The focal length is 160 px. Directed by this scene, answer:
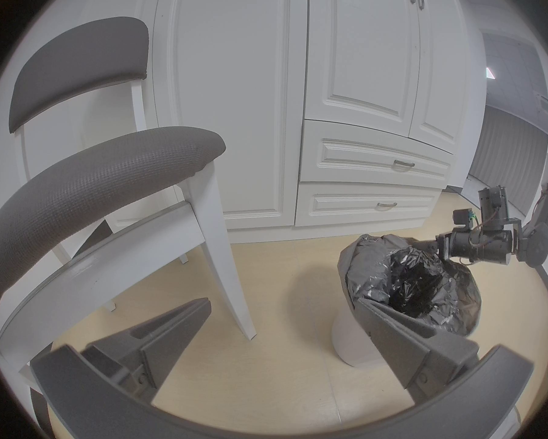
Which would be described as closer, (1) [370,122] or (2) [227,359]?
(2) [227,359]

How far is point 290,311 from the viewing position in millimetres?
402

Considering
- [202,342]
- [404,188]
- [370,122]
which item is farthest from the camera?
[404,188]

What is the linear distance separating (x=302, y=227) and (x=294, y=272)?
18.1cm

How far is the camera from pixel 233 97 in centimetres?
33.3

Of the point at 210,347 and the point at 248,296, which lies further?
the point at 248,296

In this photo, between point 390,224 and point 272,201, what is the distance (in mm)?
595

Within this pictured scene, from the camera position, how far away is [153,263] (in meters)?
0.10

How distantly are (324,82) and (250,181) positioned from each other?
13.76 inches

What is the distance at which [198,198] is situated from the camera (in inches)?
4.65

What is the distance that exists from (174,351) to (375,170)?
24.40 inches

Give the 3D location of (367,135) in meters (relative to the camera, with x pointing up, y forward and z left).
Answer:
(0.257, 0.399, -0.280)

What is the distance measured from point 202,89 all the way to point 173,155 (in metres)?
0.40

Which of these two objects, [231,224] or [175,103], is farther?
[231,224]

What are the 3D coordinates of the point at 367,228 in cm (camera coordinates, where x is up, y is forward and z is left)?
(-4.2, 65.5, -42.8)

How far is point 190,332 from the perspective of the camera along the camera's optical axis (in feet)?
0.23

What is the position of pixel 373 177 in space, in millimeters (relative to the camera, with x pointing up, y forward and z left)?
(150, 485, -350)

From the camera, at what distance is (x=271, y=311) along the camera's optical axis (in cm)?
40.5

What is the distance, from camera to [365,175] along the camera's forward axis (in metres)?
0.48

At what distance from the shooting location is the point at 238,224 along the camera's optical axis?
1.828 ft

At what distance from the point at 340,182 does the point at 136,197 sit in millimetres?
531

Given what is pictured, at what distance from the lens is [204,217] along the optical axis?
12.9cm

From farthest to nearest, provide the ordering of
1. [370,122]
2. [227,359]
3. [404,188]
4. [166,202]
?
[404,188] → [166,202] → [370,122] → [227,359]
